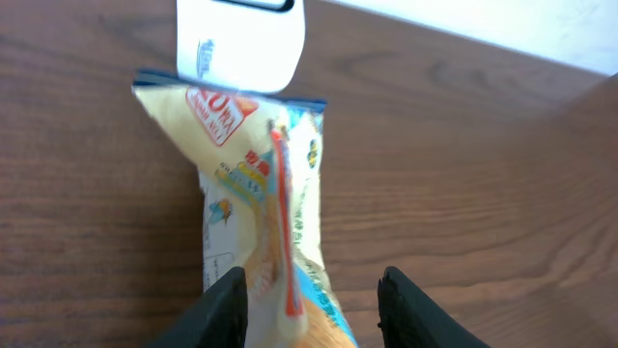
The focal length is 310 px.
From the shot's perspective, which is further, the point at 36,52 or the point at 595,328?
the point at 595,328

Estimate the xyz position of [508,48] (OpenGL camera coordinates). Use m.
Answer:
(0.312, 0.199, -0.492)

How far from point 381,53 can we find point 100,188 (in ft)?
0.999

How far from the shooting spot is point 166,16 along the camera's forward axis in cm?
25.9

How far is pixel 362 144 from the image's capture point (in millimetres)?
284

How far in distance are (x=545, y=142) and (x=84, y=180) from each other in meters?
0.511

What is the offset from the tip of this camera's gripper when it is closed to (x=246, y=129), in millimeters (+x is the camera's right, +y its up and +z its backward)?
(-32, 56, -63)

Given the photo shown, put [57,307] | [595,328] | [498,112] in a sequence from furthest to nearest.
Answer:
[498,112] > [595,328] > [57,307]

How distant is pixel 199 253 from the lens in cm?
19.2

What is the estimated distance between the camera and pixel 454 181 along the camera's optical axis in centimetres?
31.3

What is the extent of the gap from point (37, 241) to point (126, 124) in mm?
84

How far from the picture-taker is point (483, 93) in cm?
40.9

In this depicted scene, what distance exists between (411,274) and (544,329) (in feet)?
0.474

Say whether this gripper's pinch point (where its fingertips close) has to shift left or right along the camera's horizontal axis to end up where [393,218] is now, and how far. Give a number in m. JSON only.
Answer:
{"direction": "right", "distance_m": 0.070}

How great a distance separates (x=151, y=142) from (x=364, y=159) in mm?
169

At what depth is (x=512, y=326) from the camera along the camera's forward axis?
0.263m

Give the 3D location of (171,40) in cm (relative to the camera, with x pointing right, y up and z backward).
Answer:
(-11.3, 10.8, -25.0)

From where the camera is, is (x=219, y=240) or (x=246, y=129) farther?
(x=219, y=240)

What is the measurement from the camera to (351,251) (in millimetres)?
233

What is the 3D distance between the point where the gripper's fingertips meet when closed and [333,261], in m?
0.134

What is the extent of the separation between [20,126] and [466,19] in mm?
483

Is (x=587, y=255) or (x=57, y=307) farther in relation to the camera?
(x=587, y=255)

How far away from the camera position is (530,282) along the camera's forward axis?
0.294 m

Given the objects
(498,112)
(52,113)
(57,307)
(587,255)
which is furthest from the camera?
(498,112)

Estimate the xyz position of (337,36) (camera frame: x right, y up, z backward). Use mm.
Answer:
(28, 149, -338)

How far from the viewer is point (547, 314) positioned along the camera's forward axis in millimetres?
285

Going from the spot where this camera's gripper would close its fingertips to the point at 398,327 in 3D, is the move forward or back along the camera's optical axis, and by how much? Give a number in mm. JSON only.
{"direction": "back", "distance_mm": 19}
